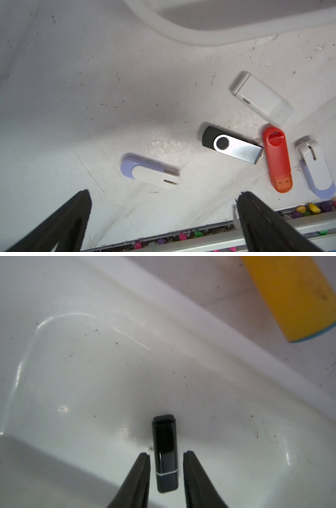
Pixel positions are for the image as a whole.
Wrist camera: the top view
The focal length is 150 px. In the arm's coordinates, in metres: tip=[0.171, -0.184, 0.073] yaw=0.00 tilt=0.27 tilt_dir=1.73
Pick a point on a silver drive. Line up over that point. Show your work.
Silver drive: pixel (231, 147)
Spot straight below the gripper: (169, 154)
Error right in the image ≈ 0.056 m
Error up in the image ≈ 0.011 m
Image right, in the arm's axes = (cos(yaw), sin(yaw)) = (cos(0.00), sin(0.00)) = (1.000, 0.000)
Image up, in the arm's axes = (-sin(yaw), cos(yaw)) = (0.000, 1.000)
Move = error right · image right + error up · image up = 0.056 · (1.000, 0.000) + 0.011 · (0.000, 1.000) = (0.056, 0.011) m
Goal = tip + move = (0.171, -0.184) + (0.056, 0.011) = (0.227, -0.173) m
Distance to move = √(0.056² + 0.011²) = 0.057 m
Lined up before the move (within 0.02 m)? 0.057 ≥ 0.02, so no
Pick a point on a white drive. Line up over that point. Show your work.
White drive: pixel (261, 99)
Spot straight below the gripper: (169, 154)
Error right in the image ≈ 0.078 m
Error up in the image ≈ 0.052 m
Image right, in the arm's axes = (cos(yaw), sin(yaw)) = (cos(0.00), sin(0.00)) = (1.000, 0.000)
Image up, in the arm's axes = (-sin(yaw), cos(yaw)) = (0.000, 1.000)
Move = error right · image right + error up · image up = 0.078 · (1.000, 0.000) + 0.052 · (0.000, 1.000) = (0.078, 0.052) m
Goal = tip + move = (0.171, -0.184) + (0.078, 0.052) = (0.249, -0.132) m
Distance to move = √(0.078² + 0.052²) = 0.094 m
Lined up before the move (within 0.02 m)? 0.094 ≥ 0.02, so no
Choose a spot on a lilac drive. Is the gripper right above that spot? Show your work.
Lilac drive: pixel (150, 174)
Spot straight below the gripper: (169, 154)
Error right in the image ≈ -0.020 m
Error up in the image ≈ -0.018 m
Image right, in the arm's axes = (cos(yaw), sin(yaw)) = (cos(0.00), sin(0.00)) = (1.000, 0.000)
Image up, in the arm's axes = (-sin(yaw), cos(yaw)) = (0.000, 1.000)
Move = error right · image right + error up · image up = -0.020 · (1.000, 0.000) + (-0.018) · (0.000, 1.000) = (-0.020, -0.018) m
Goal = tip + move = (0.171, -0.184) + (-0.020, -0.018) = (0.151, -0.202) m
Distance to move = √((-0.020)² + (-0.018)²) = 0.027 m
Lined up (within 0.02 m)? 0.027 ≥ 0.02, so no
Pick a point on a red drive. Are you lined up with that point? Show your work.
Red drive: pixel (277, 159)
Spot straight below the gripper: (169, 154)
Error right in the image ≈ 0.100 m
Error up in the image ≈ 0.000 m
Image right, in the arm's axes = (cos(yaw), sin(yaw)) = (cos(0.00), sin(0.00)) = (1.000, 0.000)
Image up, in the arm's axes = (-sin(yaw), cos(yaw)) = (0.000, 1.000)
Move = error right · image right + error up · image up = 0.100 · (1.000, 0.000) + 0.000 · (0.000, 1.000) = (0.100, 0.000) m
Goal = tip + move = (0.171, -0.184) + (0.100, 0.000) = (0.271, -0.184) m
Distance to move = √(0.100² + 0.000²) = 0.100 m
Lined up (within 0.02 m)? 0.100 ≥ 0.02, so no
